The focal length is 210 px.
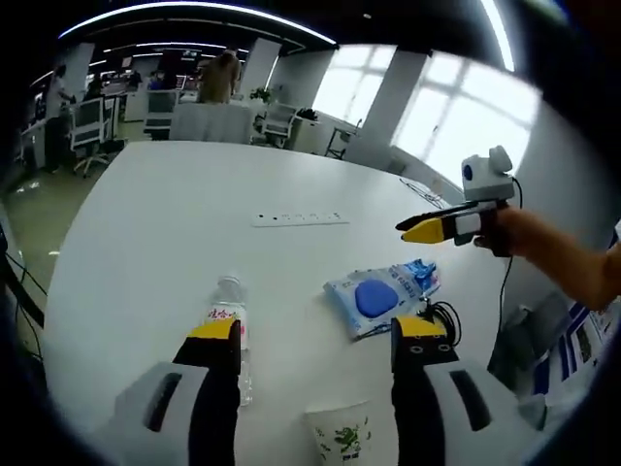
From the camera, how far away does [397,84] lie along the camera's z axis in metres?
2.345

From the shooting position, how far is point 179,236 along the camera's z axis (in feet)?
1.042

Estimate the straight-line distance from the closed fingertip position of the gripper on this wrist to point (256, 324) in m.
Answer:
0.171

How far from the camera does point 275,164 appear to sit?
30.13 inches

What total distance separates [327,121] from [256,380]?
409.7 cm

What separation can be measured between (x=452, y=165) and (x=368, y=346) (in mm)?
2542

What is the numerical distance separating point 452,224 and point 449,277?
1.540ft

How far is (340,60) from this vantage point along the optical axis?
321.7 cm

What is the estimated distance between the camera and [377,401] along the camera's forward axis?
202 mm

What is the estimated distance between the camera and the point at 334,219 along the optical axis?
564 millimetres

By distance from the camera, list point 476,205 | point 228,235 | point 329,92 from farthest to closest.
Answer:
point 329,92
point 228,235
point 476,205

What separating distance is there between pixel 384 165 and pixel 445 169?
3.450 ft

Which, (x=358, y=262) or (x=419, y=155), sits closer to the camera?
(x=358, y=262)

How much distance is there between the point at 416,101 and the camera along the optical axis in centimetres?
221.9

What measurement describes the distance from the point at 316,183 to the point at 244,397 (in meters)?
0.682

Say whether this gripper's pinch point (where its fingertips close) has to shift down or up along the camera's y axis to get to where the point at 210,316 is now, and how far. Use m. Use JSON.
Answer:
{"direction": "down", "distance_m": 0.043}

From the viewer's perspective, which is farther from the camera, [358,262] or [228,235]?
[358,262]

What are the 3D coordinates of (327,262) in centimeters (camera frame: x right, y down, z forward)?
(2.3, 6.5, 41.3)

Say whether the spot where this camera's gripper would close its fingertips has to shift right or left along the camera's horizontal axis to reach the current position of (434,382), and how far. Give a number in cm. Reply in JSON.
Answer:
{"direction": "right", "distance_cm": 4.5}

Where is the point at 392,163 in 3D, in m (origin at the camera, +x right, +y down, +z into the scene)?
(0.953, -0.840, 2.337)

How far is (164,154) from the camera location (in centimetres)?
53.8

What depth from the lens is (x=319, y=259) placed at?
0.411 metres

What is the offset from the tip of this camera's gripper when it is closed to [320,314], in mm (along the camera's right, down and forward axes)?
(10, 81, 182)

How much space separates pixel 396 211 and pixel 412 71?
2.819 metres

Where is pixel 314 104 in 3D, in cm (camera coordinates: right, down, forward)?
(-3.1, -284.8, 398.4)

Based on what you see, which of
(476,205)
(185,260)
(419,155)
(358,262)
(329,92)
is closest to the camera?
(476,205)

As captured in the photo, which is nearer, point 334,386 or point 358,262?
point 334,386
